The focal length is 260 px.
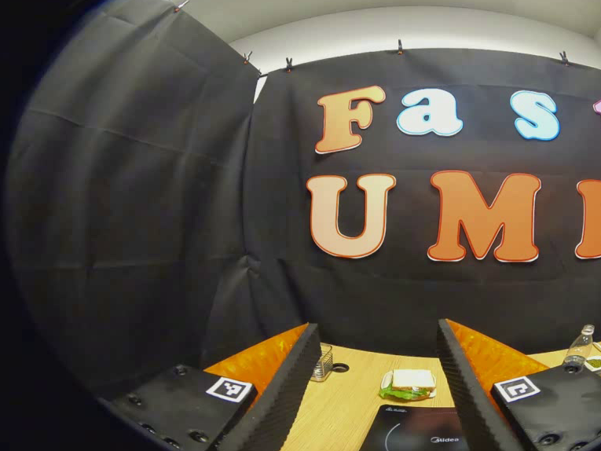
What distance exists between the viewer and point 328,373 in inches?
24.38

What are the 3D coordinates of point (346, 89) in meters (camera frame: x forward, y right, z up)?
(0.861, 0.147, 0.618)

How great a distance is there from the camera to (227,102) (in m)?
0.956

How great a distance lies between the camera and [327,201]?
2.826ft

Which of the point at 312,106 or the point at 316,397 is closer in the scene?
the point at 316,397

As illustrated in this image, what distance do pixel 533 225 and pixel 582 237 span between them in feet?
0.650

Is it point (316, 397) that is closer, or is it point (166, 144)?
point (316, 397)

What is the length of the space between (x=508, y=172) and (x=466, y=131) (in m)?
0.204

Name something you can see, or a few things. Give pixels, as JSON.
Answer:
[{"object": "cooktop", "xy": [422, 445]}]

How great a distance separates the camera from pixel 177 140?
75.8 cm

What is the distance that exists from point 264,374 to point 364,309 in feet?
2.547

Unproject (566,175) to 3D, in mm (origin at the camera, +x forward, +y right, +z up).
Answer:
(416, 772, 163)

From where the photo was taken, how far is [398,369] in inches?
23.26

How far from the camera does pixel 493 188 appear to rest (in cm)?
56.1

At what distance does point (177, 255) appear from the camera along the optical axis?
0.740m

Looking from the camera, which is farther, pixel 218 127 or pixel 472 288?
pixel 218 127

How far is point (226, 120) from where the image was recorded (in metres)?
0.959

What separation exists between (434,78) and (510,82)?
0.962ft
